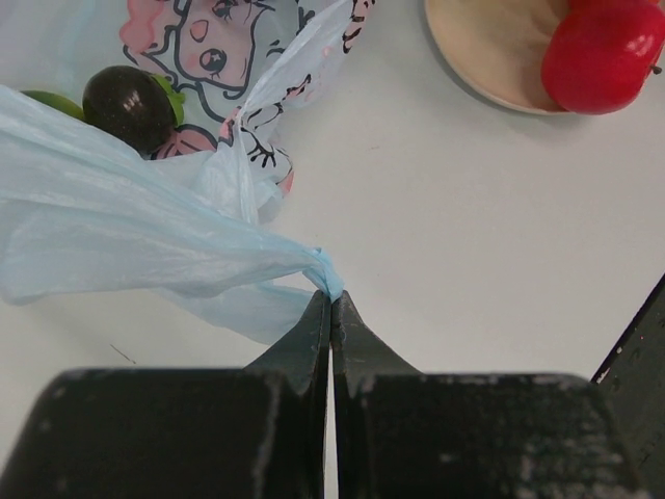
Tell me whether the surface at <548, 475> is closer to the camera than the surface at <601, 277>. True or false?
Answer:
true
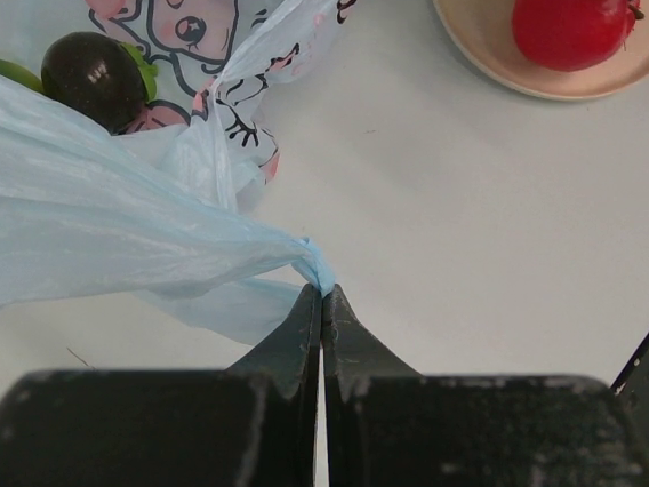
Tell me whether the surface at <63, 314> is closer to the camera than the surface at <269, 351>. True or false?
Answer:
false
